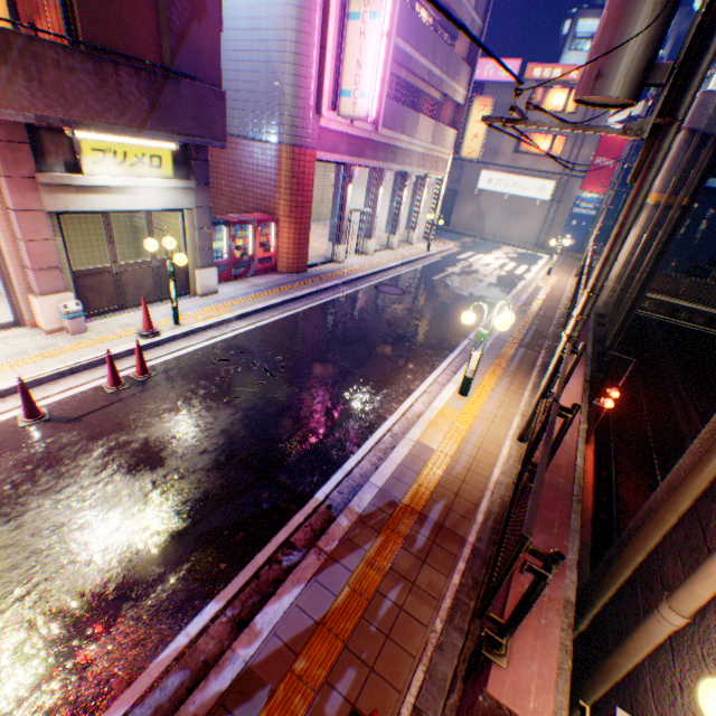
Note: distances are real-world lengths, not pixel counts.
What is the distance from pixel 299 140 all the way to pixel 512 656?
14200 millimetres

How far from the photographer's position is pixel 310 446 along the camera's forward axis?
654 centimetres

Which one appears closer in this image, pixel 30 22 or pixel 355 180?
pixel 30 22

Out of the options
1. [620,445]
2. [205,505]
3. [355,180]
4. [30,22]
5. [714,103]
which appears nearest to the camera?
[205,505]

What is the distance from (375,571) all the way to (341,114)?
14042mm

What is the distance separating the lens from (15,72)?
223 inches

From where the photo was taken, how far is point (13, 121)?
587 centimetres

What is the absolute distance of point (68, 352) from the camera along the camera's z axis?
763cm

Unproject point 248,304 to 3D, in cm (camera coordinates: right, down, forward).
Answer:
(-344, -167, 1128)

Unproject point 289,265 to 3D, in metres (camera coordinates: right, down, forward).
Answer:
(-2.79, -3.74, 14.52)

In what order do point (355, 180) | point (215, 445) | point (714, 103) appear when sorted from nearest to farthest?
point (215, 445)
point (714, 103)
point (355, 180)

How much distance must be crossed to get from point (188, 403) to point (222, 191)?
11081 mm

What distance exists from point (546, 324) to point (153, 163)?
44.8 ft

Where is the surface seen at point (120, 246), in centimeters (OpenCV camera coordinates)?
(-772, -361, 1162)

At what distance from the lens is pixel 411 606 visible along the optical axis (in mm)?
4195

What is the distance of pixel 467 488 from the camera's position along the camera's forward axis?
5926mm

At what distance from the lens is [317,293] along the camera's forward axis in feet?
44.5

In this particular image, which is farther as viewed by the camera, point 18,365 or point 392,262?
point 392,262

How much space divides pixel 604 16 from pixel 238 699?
8.59 metres

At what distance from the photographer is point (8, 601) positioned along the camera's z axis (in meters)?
3.86

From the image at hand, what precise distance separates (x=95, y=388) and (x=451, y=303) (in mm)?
12412

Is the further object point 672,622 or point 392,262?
point 392,262

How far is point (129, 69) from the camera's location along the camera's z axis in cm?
689
